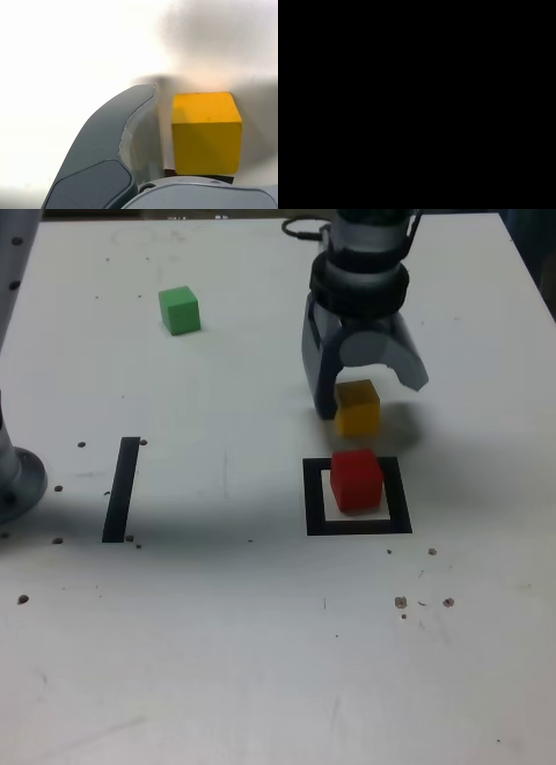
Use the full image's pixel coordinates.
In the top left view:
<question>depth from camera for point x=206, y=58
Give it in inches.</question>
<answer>5.9 in</answer>
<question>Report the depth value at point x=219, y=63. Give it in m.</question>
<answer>0.149 m</answer>
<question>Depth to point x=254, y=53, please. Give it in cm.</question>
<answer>14.2 cm</answer>
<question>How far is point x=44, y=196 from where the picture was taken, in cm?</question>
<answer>24.7 cm</answer>
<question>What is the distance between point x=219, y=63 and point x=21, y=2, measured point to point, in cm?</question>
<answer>13.5 cm</answer>
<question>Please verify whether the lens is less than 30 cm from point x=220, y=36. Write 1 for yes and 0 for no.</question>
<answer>1</answer>
